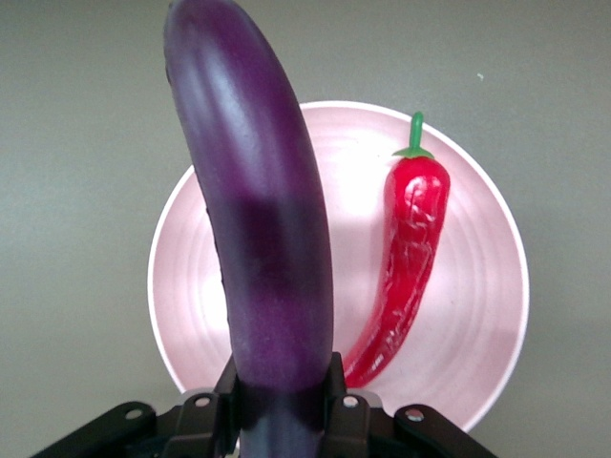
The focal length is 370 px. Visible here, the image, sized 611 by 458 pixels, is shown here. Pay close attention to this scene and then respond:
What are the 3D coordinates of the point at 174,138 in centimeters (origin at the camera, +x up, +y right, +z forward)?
(5.7, -8.1, 22.3)

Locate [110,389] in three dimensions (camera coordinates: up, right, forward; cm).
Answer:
(-10.2, -12.9, 23.8)

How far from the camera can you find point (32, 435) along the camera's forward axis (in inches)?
9.70

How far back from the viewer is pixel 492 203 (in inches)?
7.21

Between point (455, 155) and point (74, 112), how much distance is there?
227mm

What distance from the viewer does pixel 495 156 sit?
20.3 centimetres

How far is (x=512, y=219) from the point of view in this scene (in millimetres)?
178

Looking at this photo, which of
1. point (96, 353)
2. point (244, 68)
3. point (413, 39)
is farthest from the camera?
point (96, 353)

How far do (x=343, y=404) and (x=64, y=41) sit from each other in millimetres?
263

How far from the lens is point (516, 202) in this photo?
0.202 m

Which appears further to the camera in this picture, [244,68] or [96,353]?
[96,353]

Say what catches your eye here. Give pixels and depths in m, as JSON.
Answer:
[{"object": "eggplant", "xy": [258, 218], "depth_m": 0.096}, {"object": "plate", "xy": [478, 286], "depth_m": 0.194}]

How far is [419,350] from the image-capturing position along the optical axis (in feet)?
0.675

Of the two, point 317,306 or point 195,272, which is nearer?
point 317,306

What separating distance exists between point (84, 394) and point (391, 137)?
25.0 cm

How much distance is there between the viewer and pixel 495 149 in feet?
0.664

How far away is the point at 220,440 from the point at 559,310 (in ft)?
0.626

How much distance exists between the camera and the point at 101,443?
0.096 m
